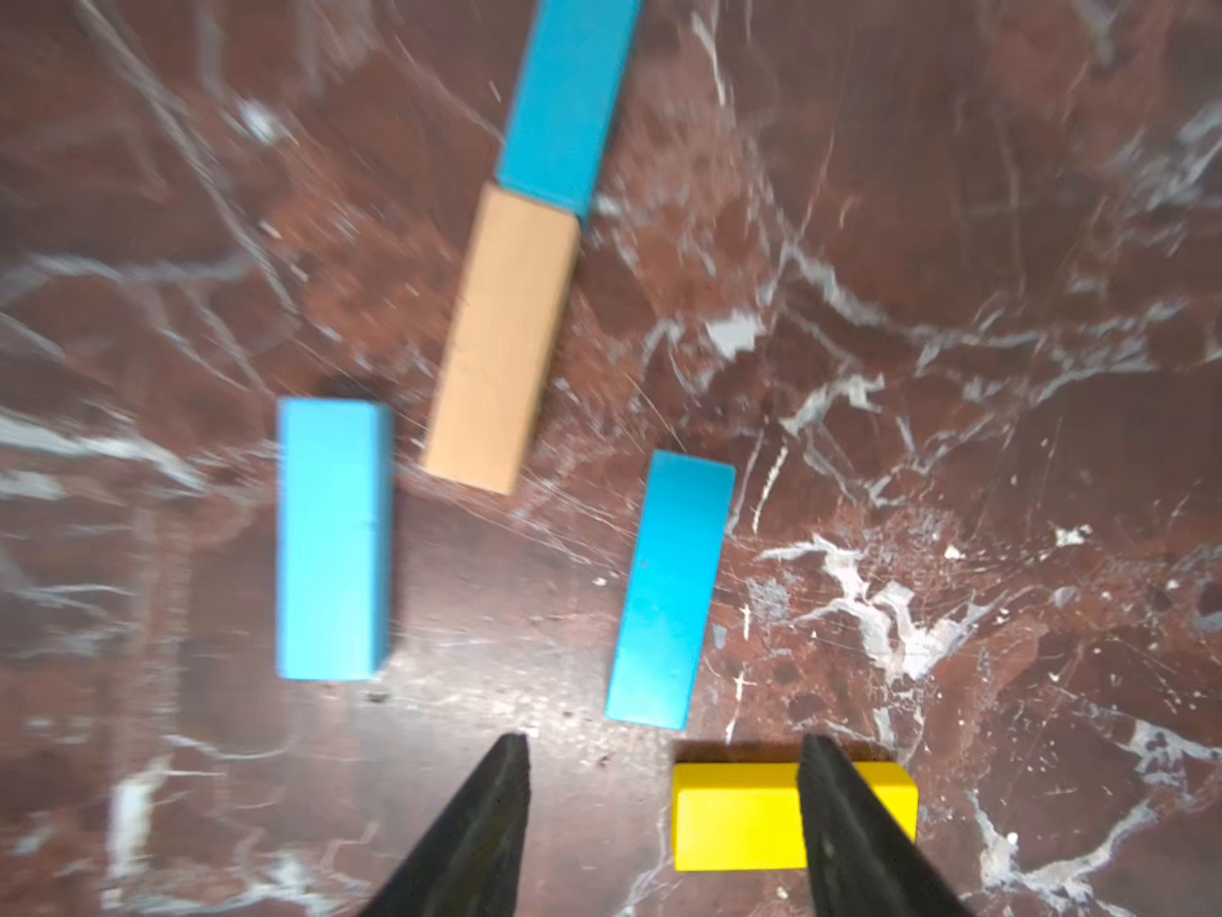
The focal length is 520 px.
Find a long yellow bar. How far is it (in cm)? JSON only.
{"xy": [738, 817], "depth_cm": 18.8}
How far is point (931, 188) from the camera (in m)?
0.195
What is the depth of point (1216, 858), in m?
0.226
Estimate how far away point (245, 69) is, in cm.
17.1
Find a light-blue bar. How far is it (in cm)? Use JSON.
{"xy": [331, 541], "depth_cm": 17.0}
